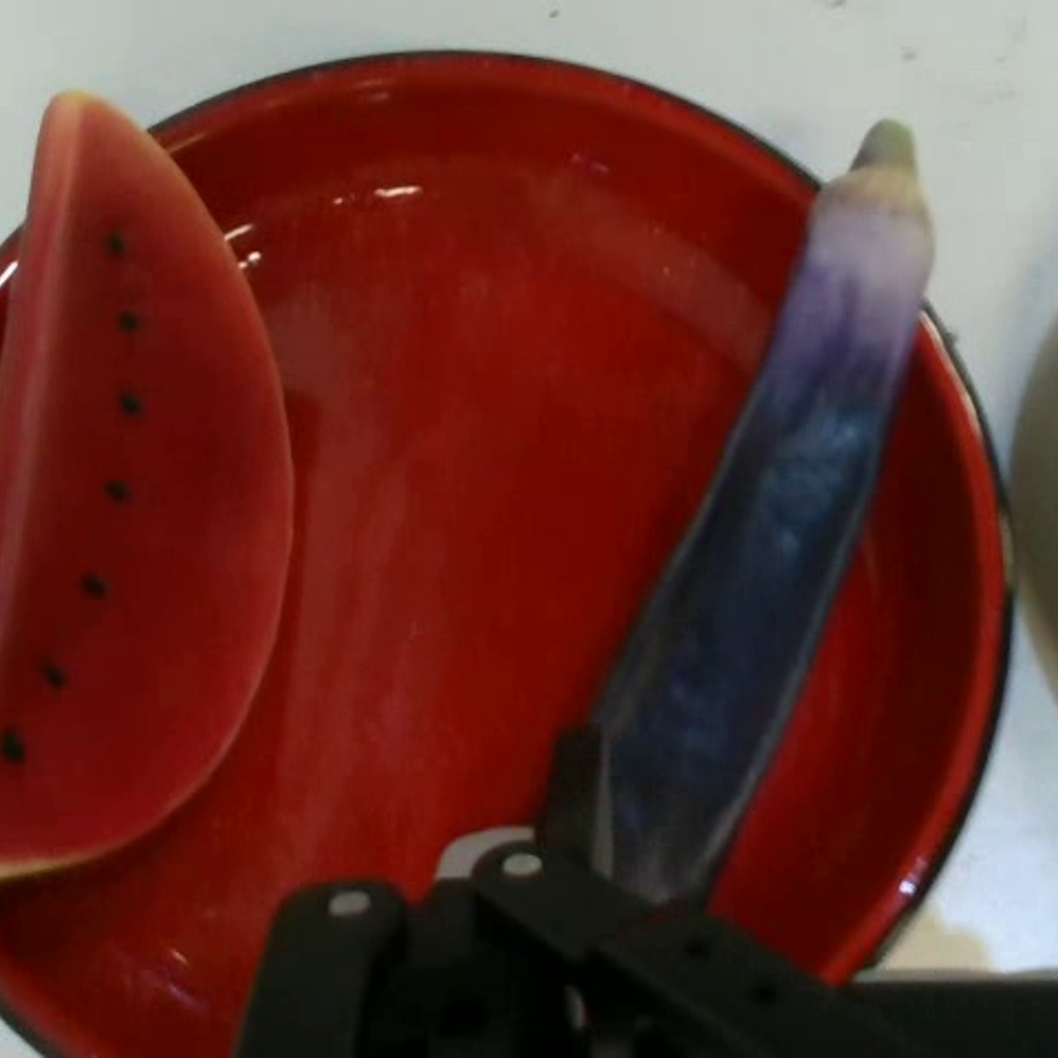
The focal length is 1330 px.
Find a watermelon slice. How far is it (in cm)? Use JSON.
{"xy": [126, 549], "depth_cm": 26.0}
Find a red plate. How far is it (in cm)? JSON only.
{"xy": [516, 263], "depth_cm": 34.0}
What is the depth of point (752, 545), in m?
0.260
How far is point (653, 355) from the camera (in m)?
0.334
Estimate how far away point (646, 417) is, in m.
0.329
